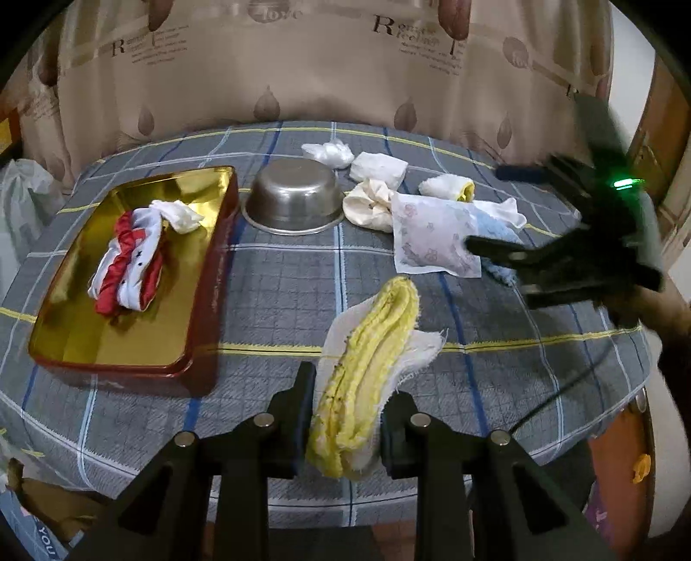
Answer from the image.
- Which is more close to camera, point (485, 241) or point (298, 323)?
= point (485, 241)
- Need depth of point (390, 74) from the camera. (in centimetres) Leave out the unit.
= 37
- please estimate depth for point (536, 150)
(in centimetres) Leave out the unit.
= 48
